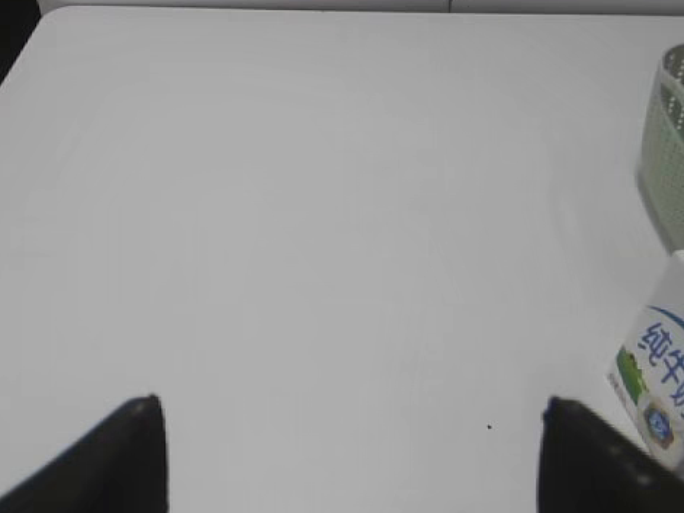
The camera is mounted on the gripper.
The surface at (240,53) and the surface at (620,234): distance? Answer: 14.0in
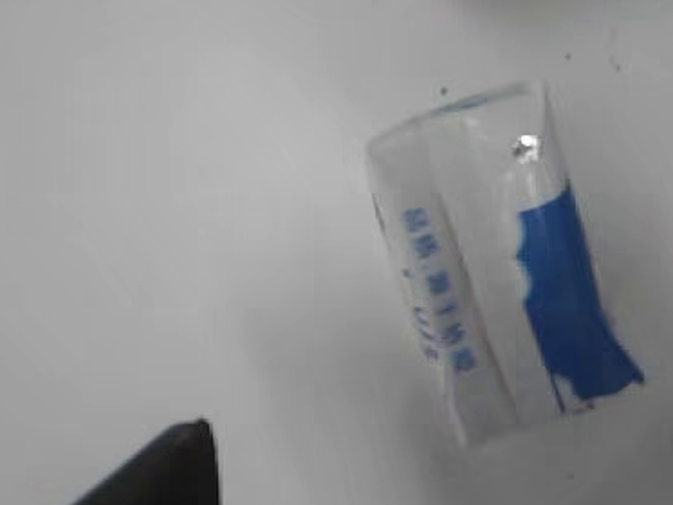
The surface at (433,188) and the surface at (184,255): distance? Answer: 5.0in
